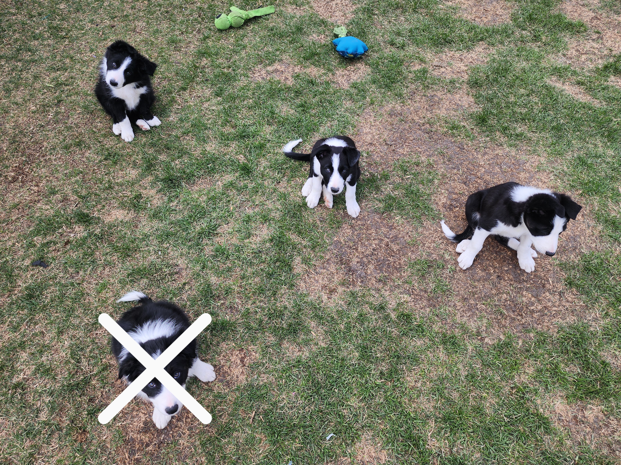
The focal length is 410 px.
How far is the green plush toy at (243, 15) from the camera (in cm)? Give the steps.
Endpoints: (215, 20), (274, 10)
Real span ≈ 29.6 cm
Span in the image = √((274 − 215)² + (20 − 10)²) = 60 px
Distance from the camera = focal length × real span ÷ span in the image = 410 × 29.6 ÷ 60 = 202.3 cm
